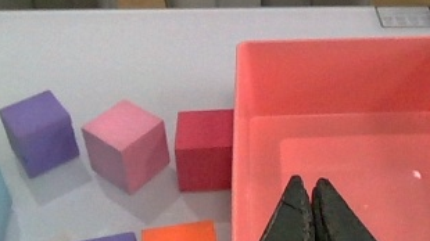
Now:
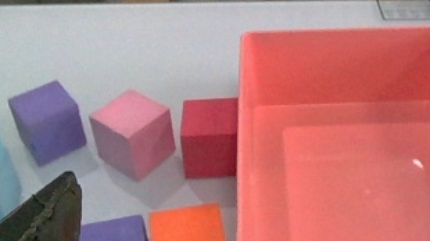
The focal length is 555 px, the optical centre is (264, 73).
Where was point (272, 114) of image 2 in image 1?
[268, 125]
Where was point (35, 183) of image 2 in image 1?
[26, 196]
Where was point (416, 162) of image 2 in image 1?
[415, 175]
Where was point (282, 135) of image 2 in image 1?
[278, 147]
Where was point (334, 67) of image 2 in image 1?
[332, 77]
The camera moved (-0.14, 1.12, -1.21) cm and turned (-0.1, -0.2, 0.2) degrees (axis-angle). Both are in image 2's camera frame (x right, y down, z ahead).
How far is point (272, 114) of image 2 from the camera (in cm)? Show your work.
Match in image 1: (268, 125)
Lens distortion: small
Without the rotation = (268, 125) rotated by (0.1, 0.2, -0.2) degrees = (270, 124)
Disparity in y = 124 − 114 = 10 px
Pixels from centre = 124 − 73 = 51 px
Depth = (focal length × move down − pixels from centre × move ahead) / disparity = (555 × 1.12 − 51 × (-1.21)) / 10 = (621.6 − (-61.71)) / 10 = 683.31 / 10 = 68.3 cm
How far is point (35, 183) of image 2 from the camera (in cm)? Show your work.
Match in image 1: (26, 196)
Lens distortion: small
Without the rotation = (26, 196) rotated by (0.1, 0.2, -0.2) degrees = (29, 196)
Disparity in y = 196 − 183 = 13 px
Pixels from centre = 196 − 73 = 123 px
Depth = (focal length × move down − pixels from centre × move ahead) / disparity = (555 × 1.12 − 123 × (-1.21)) / 13 = (621.6 − (-148.83)) / 13 = 770.43 / 13 = 59.3 cm
